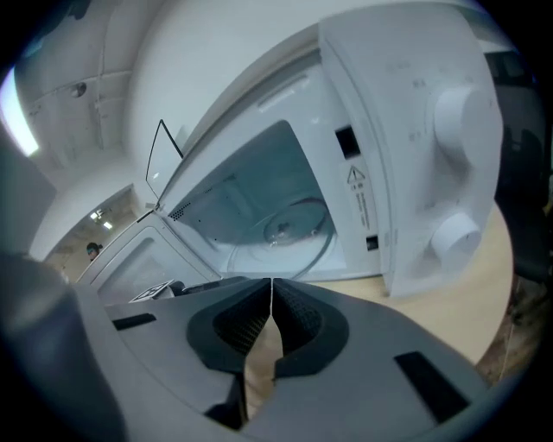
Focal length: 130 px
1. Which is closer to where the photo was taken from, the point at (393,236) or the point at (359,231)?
The point at (393,236).
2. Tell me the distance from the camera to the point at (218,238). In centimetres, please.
Roughly 33.1 cm.
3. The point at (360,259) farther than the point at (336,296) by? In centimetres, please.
Roughly 6.5 cm.
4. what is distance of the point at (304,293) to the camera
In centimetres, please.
Roughly 7.7 cm.
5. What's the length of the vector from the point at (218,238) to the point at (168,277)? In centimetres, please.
Roughly 15.2 cm.
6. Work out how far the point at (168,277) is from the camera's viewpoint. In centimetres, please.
Roughly 21.4 cm.
